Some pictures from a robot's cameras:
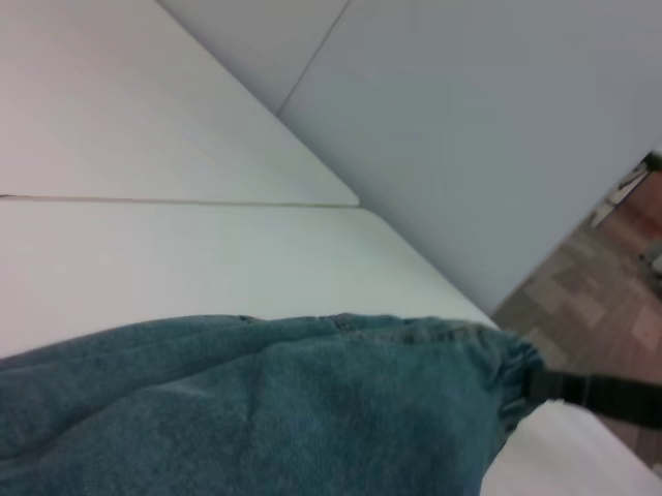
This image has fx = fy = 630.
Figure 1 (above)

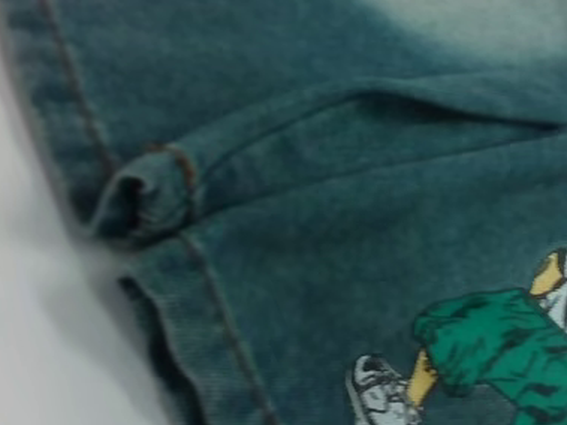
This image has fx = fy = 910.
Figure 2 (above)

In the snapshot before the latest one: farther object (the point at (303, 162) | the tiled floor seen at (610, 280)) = the tiled floor seen at (610, 280)
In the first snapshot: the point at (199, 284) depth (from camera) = 40.4cm
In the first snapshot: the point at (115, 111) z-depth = 53.9cm
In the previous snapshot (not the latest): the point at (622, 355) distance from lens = 354.4cm
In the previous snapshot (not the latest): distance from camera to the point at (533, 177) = 68.3cm
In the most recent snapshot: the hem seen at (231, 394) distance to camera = 21.5cm
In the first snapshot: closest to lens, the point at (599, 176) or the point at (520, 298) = the point at (599, 176)
